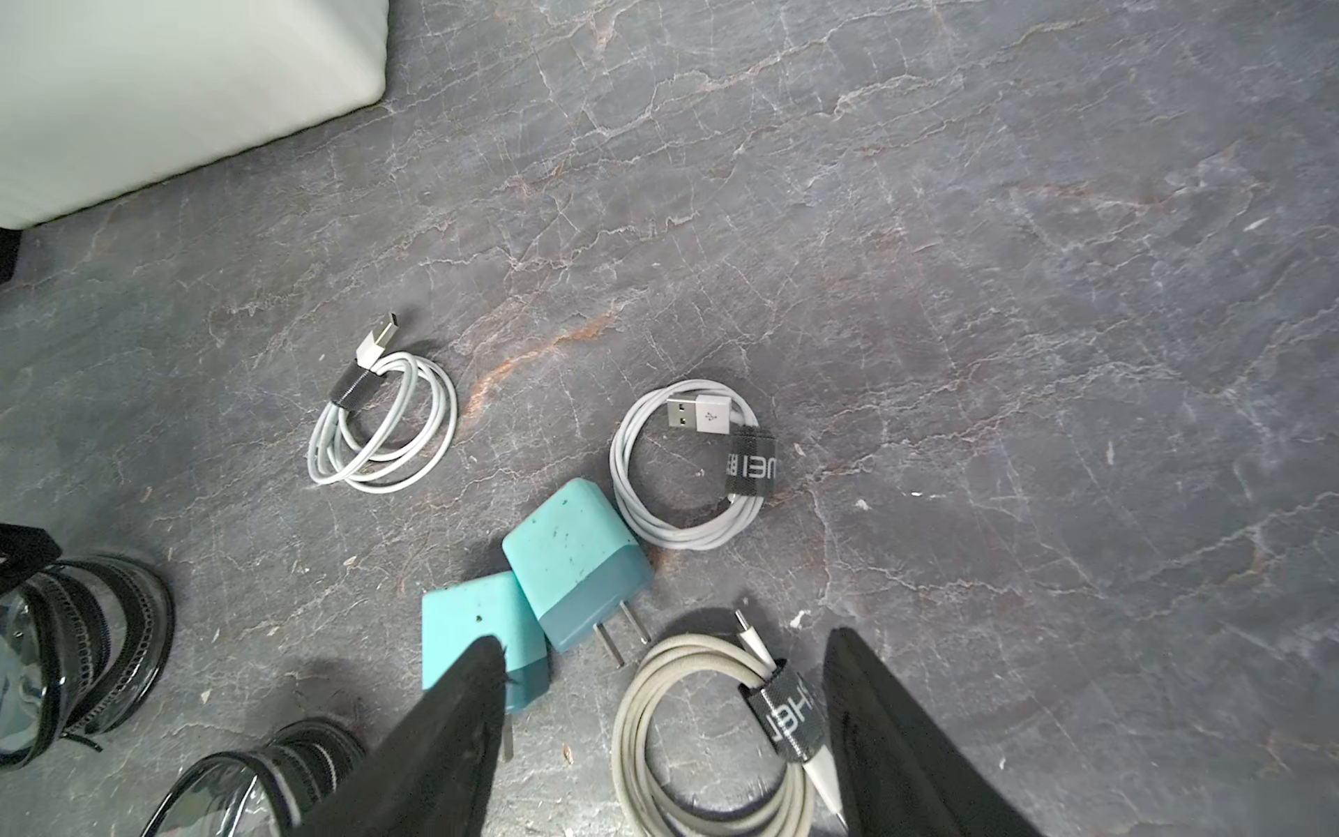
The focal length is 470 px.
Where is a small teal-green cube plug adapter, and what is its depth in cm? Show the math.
Pixel: (574, 553)
Edge pixels: (533, 609), (640, 547)
Span in the image = sqrt((640 - 533)^2 + (609 - 547)^2) = 124 px
True span ≈ 4.5 cm
Distance = focal length * true span / span in the image = 470 * 4.5 / 124 = 17.1 cm
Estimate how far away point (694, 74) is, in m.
0.245
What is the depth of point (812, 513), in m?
0.184
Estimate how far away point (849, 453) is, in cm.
18.6
